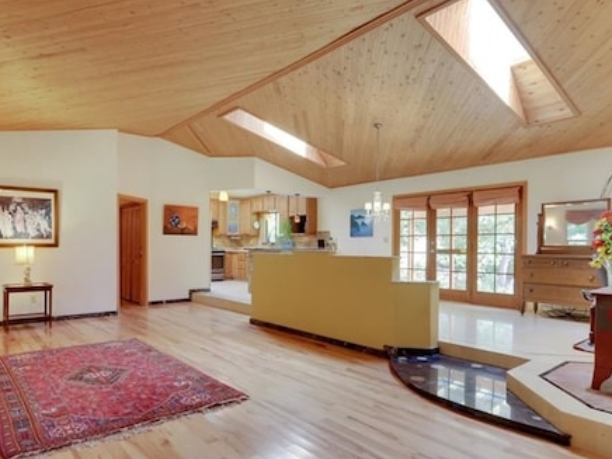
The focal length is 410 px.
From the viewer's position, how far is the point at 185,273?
772 centimetres

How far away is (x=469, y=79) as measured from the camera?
4.97m

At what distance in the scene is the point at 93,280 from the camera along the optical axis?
6047mm

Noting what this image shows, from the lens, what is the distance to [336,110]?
5984 millimetres

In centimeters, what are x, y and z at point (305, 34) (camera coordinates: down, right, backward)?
(-189, -3, -408)

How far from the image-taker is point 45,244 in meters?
5.62

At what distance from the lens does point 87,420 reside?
2497 mm

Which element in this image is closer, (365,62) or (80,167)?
(365,62)

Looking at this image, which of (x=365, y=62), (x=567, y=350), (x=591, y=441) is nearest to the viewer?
(x=591, y=441)

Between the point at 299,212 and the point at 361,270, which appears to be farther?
the point at 299,212

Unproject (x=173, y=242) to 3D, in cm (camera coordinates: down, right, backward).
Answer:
(25, -255, -753)

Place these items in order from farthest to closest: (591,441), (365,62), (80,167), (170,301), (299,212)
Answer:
(299,212)
(170,301)
(80,167)
(365,62)
(591,441)

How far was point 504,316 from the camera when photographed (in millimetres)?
5930

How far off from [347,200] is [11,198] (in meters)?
6.24

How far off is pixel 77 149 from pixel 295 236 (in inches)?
203

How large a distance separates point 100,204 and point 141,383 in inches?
151

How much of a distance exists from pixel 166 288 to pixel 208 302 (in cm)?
86

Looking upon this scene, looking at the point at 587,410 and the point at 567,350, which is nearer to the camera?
the point at 587,410

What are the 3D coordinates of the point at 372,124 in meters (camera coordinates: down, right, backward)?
(-1.55, 0.96, -6.29)

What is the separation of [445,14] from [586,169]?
131 inches

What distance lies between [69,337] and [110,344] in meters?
0.75

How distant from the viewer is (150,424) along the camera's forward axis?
251cm

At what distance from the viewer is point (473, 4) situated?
468cm
